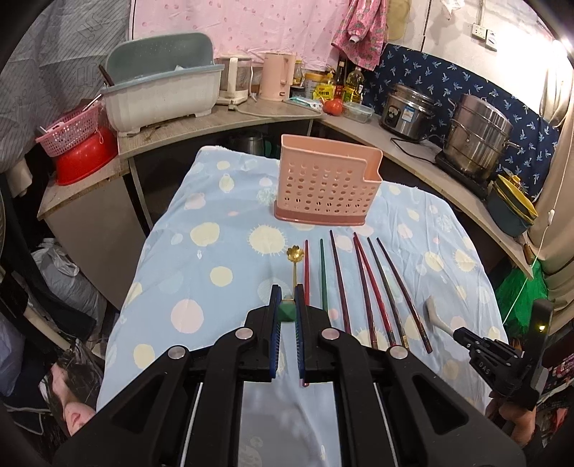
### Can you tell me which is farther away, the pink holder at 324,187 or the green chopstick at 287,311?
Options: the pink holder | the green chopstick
the pink holder

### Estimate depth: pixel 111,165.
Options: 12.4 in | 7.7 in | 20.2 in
20.2 in

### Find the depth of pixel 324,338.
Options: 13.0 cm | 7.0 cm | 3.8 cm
7.0 cm

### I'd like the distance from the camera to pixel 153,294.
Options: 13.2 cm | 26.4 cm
26.4 cm

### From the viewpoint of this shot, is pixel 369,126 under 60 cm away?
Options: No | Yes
No

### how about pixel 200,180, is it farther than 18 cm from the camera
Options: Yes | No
Yes

